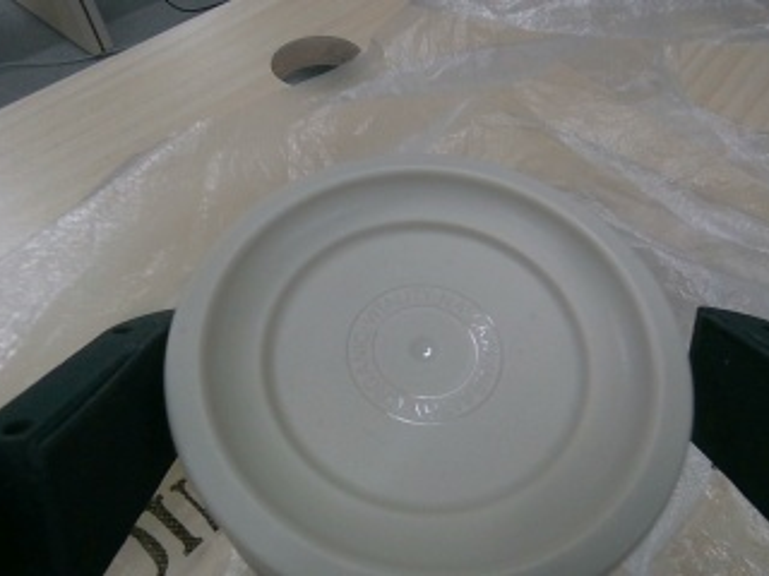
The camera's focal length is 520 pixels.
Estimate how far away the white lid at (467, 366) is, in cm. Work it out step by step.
Actual size ≈ 7.5 cm
Endpoints: (167, 366), (686, 366)
Apparent size = 686 - 167 = 519 px
Distance = focal length * actual size / apparent size = 520 * 7.5 / 519 = 7.5 cm
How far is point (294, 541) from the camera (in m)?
0.063
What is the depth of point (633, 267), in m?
0.086
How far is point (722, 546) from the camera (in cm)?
13.7
